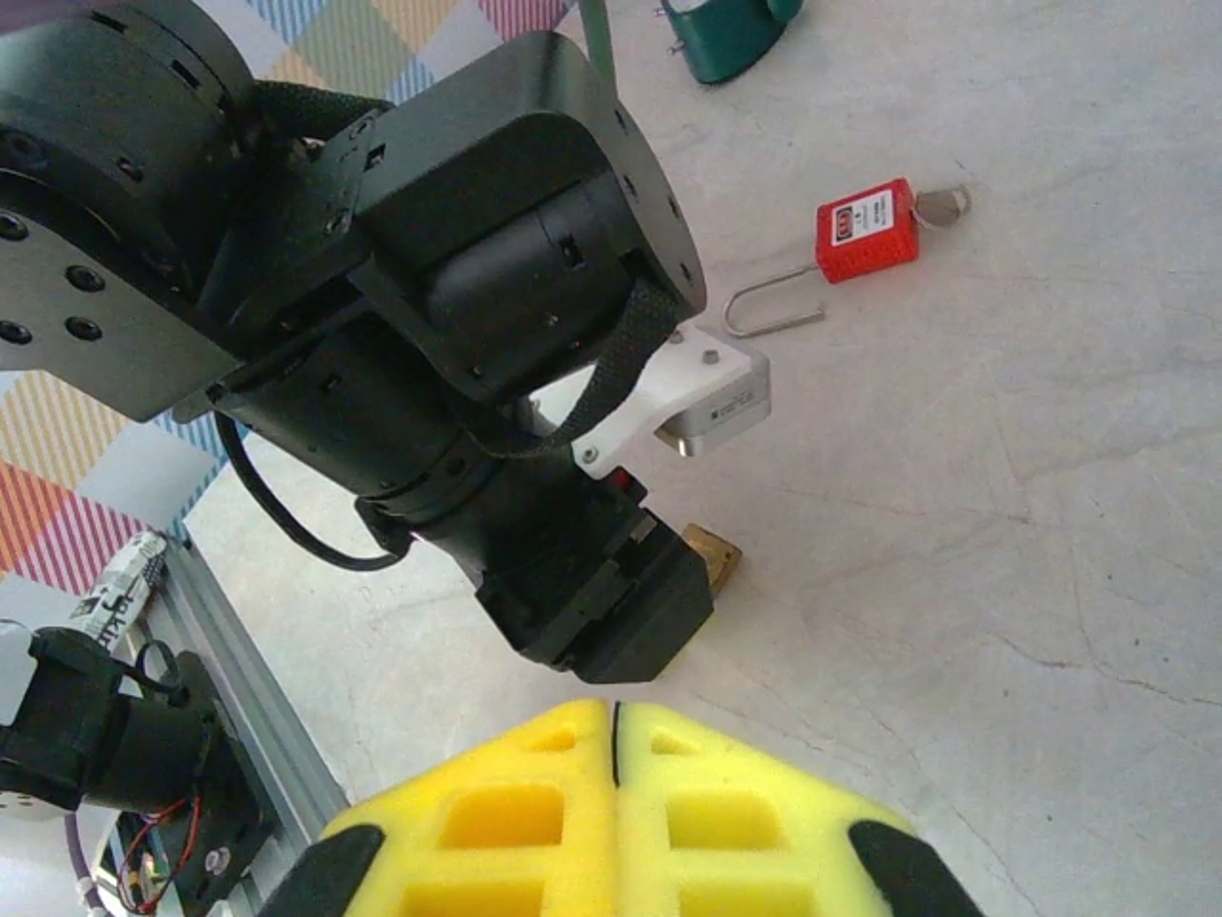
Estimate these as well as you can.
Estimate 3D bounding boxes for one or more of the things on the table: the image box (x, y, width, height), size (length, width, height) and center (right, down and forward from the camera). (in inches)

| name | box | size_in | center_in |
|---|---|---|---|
| red padlock | [815, 178, 103, 105] | [1.8, 1.4, 0.8] | [5.1, -4.3, 14.8] |

